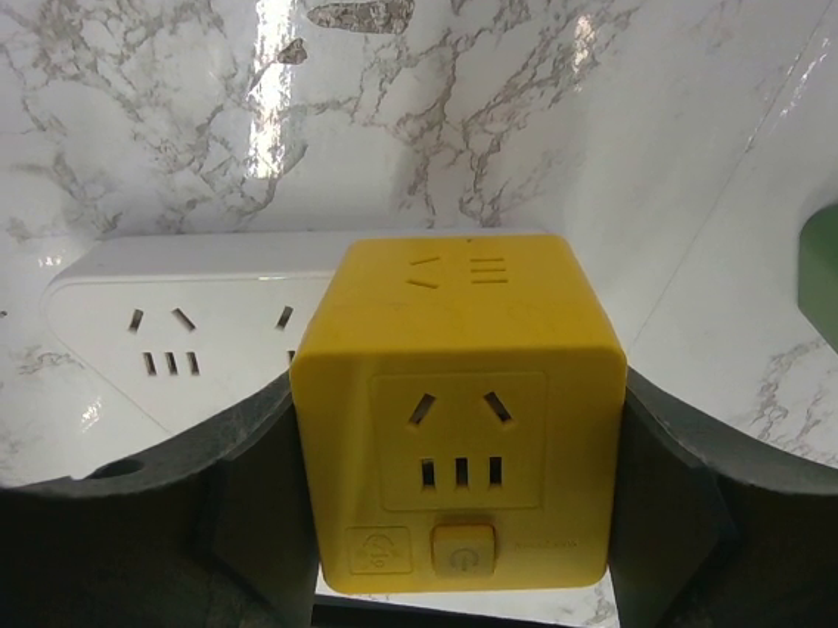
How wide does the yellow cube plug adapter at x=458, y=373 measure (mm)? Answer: 57 mm
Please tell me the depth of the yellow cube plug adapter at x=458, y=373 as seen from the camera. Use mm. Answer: 99 mm
